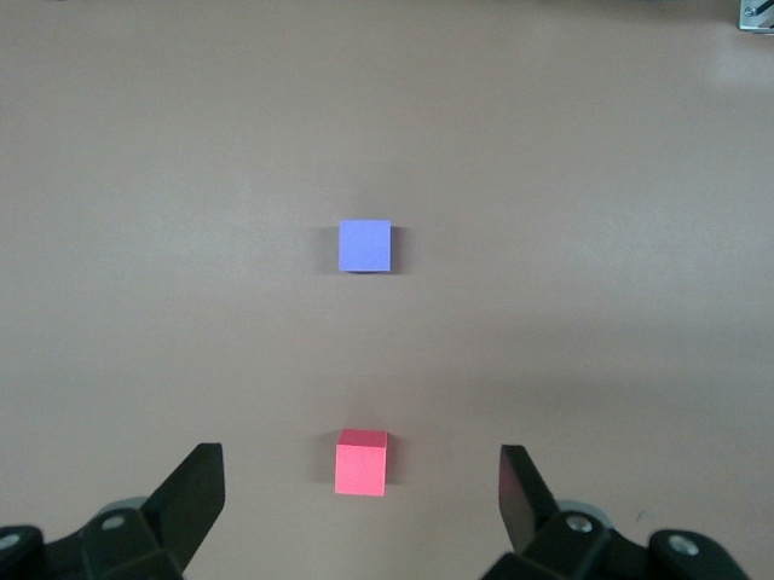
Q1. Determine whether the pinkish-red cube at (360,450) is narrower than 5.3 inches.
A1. yes

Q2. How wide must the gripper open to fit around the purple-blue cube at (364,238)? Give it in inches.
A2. Maybe 2.3 inches.

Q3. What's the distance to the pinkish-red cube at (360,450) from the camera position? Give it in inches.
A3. That's 22.4 inches.

